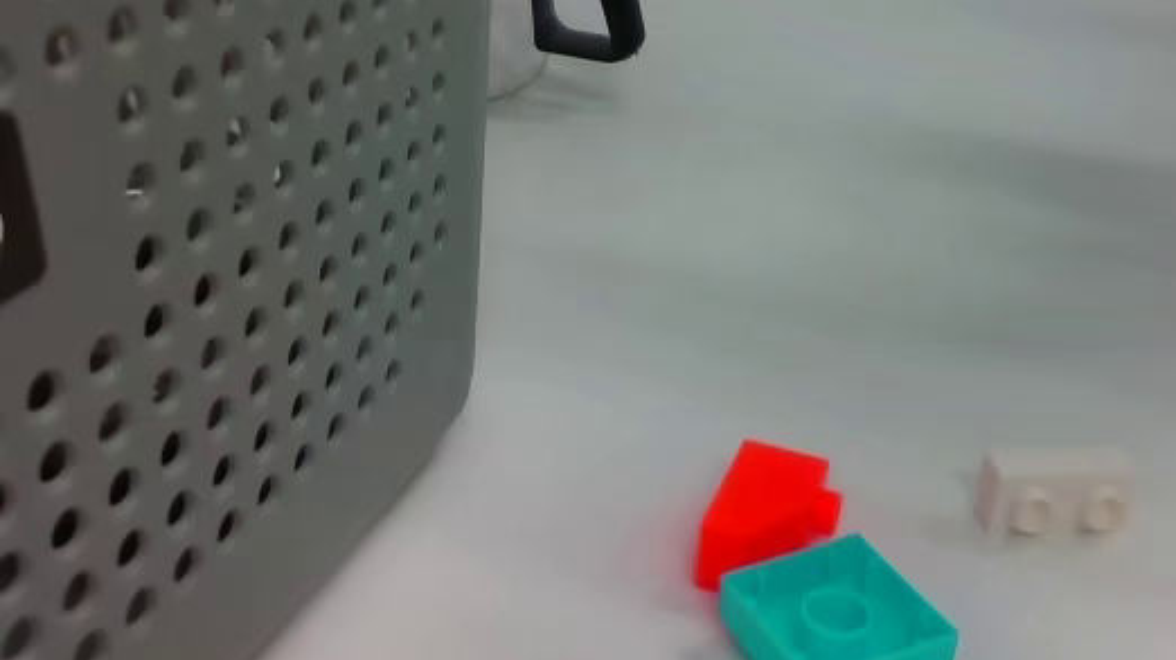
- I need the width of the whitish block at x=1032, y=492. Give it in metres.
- 0.018 metres
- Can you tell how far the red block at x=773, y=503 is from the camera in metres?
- 0.273 metres
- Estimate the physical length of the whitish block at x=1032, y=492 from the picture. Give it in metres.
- 0.032 metres
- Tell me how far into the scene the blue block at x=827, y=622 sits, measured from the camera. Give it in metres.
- 0.248 metres
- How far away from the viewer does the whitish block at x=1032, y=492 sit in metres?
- 0.288 metres
